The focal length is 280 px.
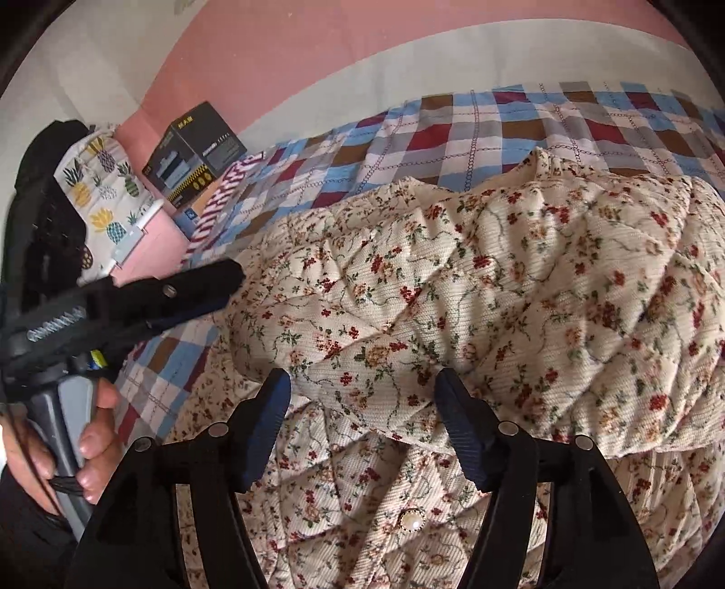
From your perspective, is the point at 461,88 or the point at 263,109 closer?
the point at 461,88

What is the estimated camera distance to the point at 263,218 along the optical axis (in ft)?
1.648

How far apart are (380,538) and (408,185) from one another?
1.029ft

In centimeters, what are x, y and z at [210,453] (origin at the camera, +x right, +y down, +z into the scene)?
(-4.2, 4.1, 6.1)

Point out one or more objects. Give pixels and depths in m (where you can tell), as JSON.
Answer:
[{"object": "pineapple-print cloth", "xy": [100, 190]}, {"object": "red-and-white striped cloth", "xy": [217, 204], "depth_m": 0.681}, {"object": "pearl button", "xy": [411, 520], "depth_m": 0.113}, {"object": "jacket", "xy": [521, 281], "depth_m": 0.115}, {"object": "black box", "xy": [195, 154], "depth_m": 0.668}]

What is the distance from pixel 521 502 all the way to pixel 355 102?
75.8 cm

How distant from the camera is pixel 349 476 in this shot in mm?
144

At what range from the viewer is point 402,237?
0.147 m

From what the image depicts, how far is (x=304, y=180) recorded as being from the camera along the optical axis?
0.497 metres

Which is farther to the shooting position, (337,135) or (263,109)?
(263,109)

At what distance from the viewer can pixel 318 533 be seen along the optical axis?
4.99 inches

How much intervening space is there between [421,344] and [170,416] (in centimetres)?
34.8

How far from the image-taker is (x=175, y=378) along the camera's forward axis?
0.330 meters

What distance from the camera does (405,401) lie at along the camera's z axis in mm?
121

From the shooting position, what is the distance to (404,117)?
0.466m

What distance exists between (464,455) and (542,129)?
455 millimetres

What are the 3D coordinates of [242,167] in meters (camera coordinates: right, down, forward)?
(-0.370, -0.430, 0.748)

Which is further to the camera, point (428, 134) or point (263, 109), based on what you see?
point (263, 109)
